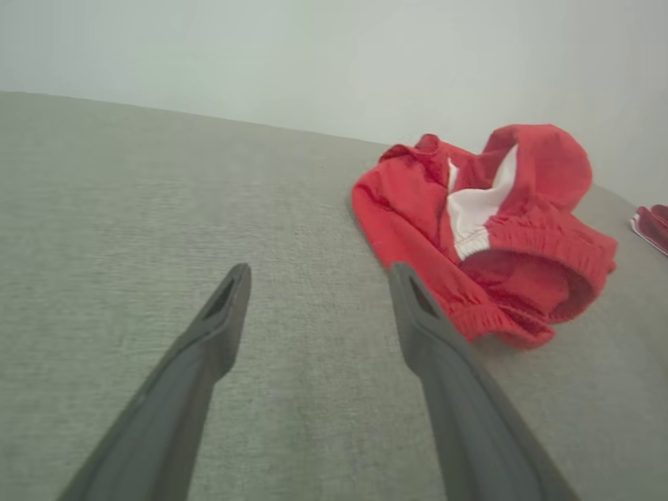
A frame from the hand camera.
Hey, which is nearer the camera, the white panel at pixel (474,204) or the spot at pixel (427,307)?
the spot at pixel (427,307)
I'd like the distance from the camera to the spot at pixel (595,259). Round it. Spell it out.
twenty-one centimetres
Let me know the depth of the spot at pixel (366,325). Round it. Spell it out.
twenty-one centimetres
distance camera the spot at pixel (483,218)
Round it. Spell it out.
twenty-three centimetres
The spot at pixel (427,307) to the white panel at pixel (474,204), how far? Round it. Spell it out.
seventeen centimetres
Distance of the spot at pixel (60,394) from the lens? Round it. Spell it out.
thirteen centimetres
